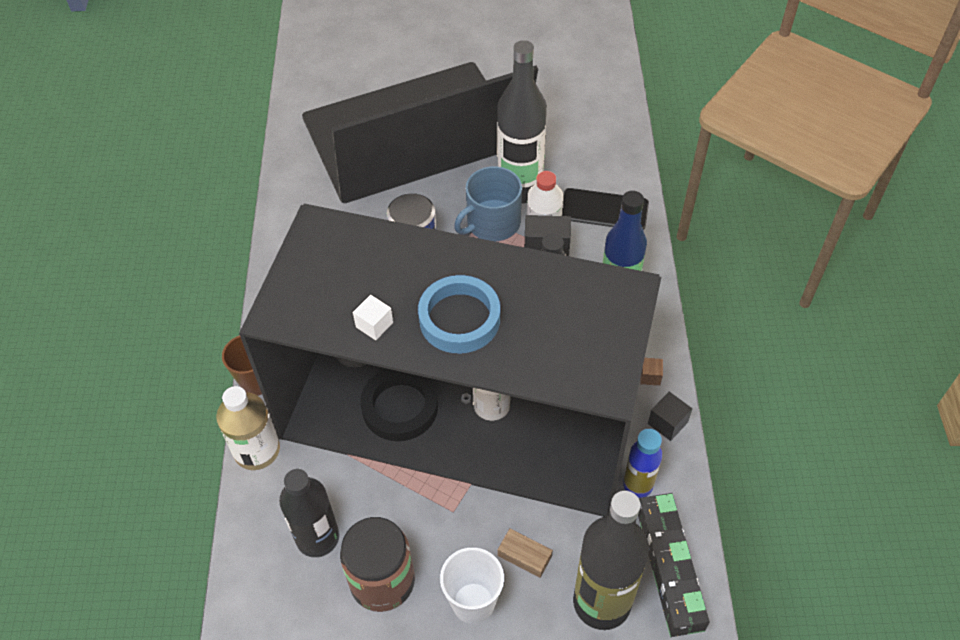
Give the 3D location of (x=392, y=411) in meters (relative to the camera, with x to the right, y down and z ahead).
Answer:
(-0.127, 0.133, 1.487)

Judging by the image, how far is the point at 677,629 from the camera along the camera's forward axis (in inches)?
50.21

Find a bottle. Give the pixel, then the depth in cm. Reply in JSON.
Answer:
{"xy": [522, 121], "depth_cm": 156.0}

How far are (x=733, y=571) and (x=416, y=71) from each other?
51.41 inches

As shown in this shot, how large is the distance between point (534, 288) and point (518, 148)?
404mm

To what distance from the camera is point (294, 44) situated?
195.1 centimetres

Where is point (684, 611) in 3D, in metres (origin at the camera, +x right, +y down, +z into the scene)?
(0.256, 0.364, 1.280)

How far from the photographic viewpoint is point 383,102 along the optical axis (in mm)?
1840

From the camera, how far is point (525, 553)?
4.400ft

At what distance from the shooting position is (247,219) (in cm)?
292.5

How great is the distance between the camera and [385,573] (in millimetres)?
1231

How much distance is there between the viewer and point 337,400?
149.8 cm

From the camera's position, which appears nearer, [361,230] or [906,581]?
[361,230]

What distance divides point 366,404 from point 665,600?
492 mm

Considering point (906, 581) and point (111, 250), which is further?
point (111, 250)

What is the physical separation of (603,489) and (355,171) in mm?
643

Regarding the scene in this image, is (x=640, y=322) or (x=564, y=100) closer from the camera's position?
(x=640, y=322)

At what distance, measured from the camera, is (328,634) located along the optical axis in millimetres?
1309
